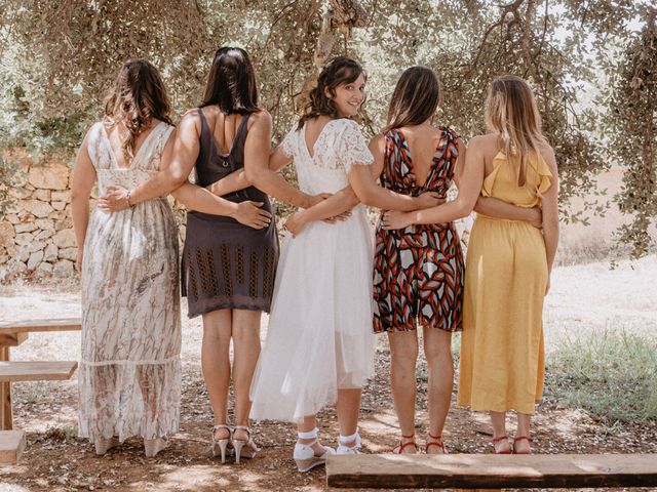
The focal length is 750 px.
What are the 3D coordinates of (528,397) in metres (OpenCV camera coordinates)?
(1.01, 0.76, 3.78)

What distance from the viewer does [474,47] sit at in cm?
647

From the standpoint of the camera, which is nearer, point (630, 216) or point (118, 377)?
point (118, 377)

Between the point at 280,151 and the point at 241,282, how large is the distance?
73 centimetres

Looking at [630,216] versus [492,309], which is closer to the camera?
[492,309]

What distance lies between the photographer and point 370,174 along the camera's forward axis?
373cm

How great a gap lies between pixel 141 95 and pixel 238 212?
0.86 m

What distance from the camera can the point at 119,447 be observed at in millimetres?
4352

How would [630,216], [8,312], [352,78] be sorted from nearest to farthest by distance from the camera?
[352,78]
[8,312]
[630,216]

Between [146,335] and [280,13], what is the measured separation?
336cm

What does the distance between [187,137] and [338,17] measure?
2.22 meters

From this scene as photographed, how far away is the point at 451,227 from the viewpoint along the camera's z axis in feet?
12.6

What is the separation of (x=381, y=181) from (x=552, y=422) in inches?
101

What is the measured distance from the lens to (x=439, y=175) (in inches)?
151

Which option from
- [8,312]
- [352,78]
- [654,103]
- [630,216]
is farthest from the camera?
[630,216]

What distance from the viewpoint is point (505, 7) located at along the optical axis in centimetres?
588

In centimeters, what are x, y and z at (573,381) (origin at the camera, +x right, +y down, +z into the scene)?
(213, 119, 652)

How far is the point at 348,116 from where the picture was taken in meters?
3.82

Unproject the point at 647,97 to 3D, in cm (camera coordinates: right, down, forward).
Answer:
(237, -110, 557)

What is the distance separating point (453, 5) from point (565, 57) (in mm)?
1068

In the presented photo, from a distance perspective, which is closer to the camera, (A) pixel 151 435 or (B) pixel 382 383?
(A) pixel 151 435

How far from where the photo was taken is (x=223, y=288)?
3.99 meters

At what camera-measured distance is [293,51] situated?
21.2 feet
